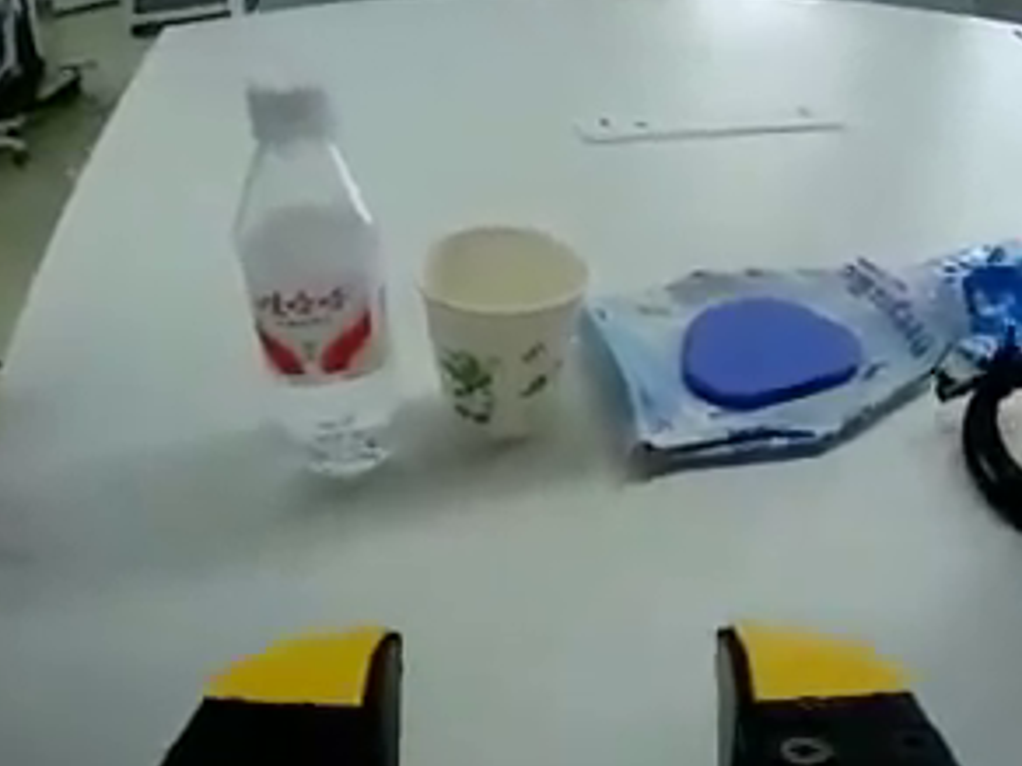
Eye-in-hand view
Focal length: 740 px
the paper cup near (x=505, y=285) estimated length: 0.088m
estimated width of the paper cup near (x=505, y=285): 0.060m
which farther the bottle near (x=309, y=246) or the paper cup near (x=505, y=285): The paper cup
